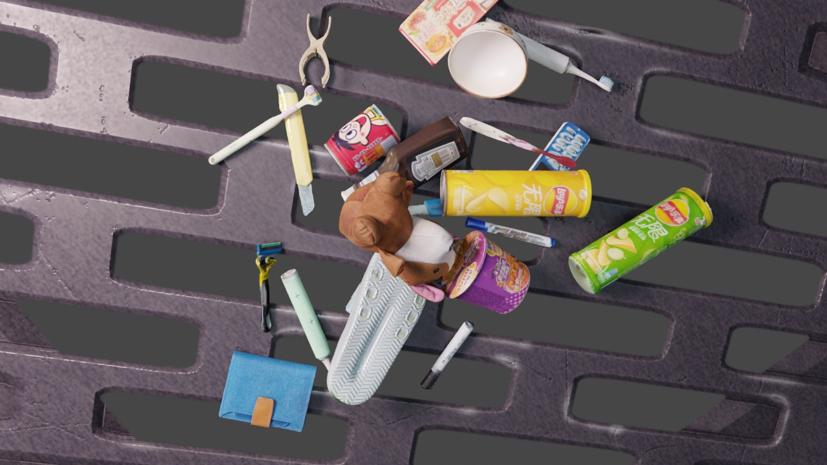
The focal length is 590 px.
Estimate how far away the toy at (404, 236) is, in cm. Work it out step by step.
Edge pixels: (340, 210), (444, 295)
Physical size ≈ 18.7 cm
Size in the image = √((444 - 340)² + (295 - 210)²) = 134 px
Depth = focal length · physical size / size in the image = 590 · 18.7 / 134 = 82.3 cm
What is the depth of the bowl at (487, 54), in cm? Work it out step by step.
Edge pixels: (447, 59), (527, 59)
Physical size ≈ 11.5 cm
Size in the image = 527 - 447 = 80 px
Depth = focal length · physical size / size in the image = 590 · 11.5 / 80 = 84.8 cm
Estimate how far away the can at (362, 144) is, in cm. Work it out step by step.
Edge pixels: (336, 161), (389, 121)
Physical size ≈ 9.7 cm
Size in the image = √((389 - 336)² + (161 - 121)²) = 66 px
Depth = focal length · physical size / size in the image = 590 · 9.7 / 66 = 86.7 cm
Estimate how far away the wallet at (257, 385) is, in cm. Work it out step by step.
Edge pixels: (225, 383), (309, 400)
Physical size ≈ 13.3 cm
Size in the image = √((309 - 225)² + (400 - 383)²) = 86 px
Depth = focal length · physical size / size in the image = 590 · 13.3 / 86 = 91.2 cm
